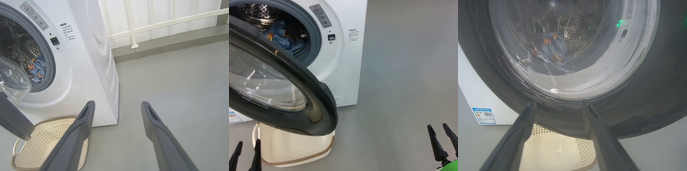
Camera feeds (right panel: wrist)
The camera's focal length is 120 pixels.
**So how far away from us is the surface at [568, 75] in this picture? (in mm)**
403mm

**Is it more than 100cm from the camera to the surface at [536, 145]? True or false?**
False

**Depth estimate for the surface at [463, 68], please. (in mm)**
292mm

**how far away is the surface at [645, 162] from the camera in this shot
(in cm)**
51.7cm

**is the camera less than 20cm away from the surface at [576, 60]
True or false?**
False

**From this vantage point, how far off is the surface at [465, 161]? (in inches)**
14.6in

